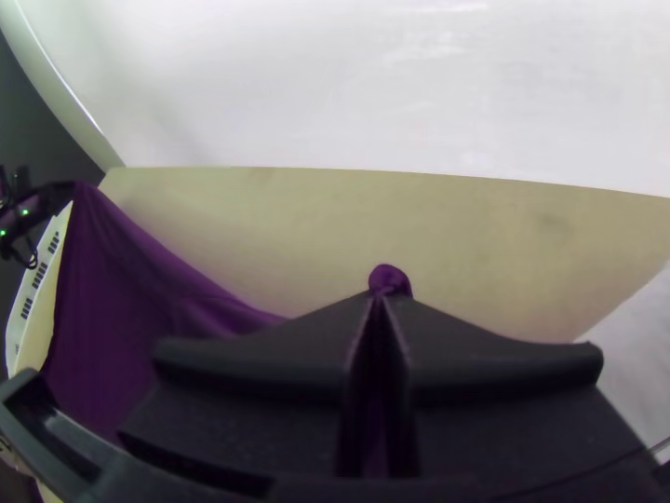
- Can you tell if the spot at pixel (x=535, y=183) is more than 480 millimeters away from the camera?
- No.
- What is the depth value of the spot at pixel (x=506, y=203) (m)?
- 0.228 meters.
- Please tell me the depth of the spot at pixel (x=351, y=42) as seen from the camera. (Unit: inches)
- 11.8 inches.
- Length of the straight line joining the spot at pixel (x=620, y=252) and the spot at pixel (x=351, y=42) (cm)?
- 33.6 centimeters.
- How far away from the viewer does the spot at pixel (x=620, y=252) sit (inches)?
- 6.6 inches.
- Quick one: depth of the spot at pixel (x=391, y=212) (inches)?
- 10.5 inches.
